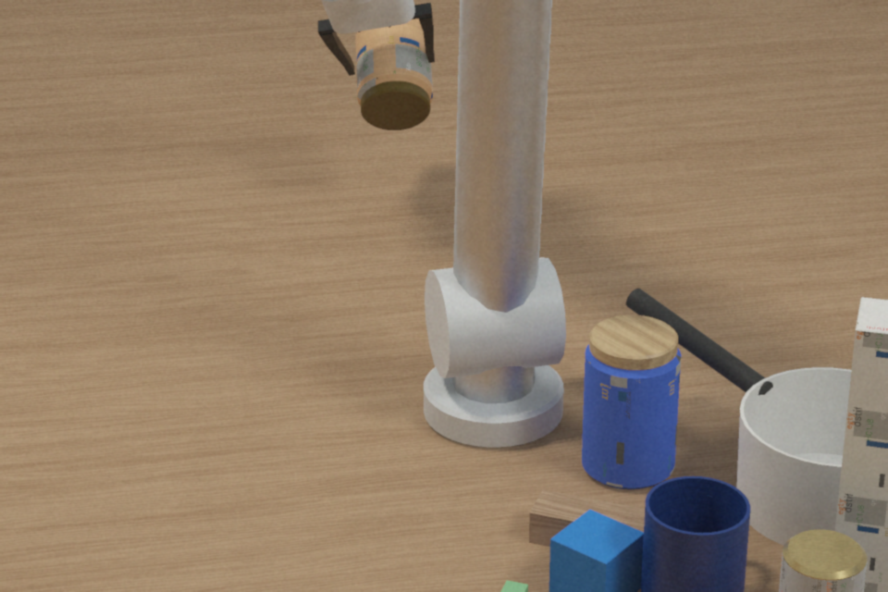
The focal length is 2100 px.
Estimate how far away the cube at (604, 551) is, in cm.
178.0
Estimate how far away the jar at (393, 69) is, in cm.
234.2
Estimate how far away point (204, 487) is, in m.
1.955
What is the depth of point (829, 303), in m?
2.266
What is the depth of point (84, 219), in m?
2.454
